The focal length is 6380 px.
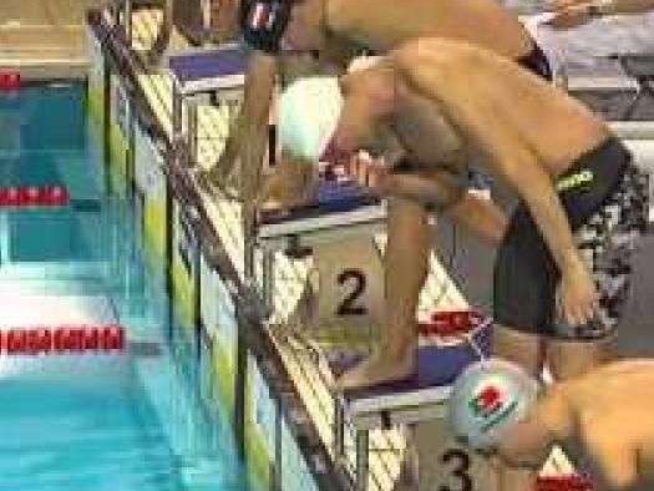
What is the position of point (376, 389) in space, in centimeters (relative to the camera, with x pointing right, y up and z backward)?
(10, -30, -1310)

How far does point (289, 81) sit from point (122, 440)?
2159mm

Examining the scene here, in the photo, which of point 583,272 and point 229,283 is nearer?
point 583,272

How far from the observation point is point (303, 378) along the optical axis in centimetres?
1483

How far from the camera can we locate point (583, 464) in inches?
542

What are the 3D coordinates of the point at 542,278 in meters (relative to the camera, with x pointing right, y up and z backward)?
(0.42, -0.06, -12.39)

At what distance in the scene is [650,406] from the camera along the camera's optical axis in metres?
10.3

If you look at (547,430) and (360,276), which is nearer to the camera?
(547,430)

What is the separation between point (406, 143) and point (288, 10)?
61 cm

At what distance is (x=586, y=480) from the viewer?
44.4 ft

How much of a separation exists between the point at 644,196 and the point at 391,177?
0.87 metres

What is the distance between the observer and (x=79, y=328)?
16.9 meters

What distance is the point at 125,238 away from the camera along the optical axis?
1874cm

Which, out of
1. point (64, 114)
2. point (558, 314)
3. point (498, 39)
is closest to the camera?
point (558, 314)

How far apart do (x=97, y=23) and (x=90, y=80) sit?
1.60 ft

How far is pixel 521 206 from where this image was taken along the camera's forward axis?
40.6ft

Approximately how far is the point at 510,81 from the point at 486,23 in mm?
2445

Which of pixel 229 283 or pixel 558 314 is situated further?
pixel 229 283

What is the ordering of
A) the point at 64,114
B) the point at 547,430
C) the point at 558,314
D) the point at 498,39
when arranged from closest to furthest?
the point at 547,430, the point at 558,314, the point at 498,39, the point at 64,114

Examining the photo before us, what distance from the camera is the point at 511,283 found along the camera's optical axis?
40.9 feet

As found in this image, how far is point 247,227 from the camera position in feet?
52.2

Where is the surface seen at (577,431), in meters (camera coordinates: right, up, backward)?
(0.41, -0.30, -10.37)

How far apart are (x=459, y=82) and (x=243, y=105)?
3.57 metres
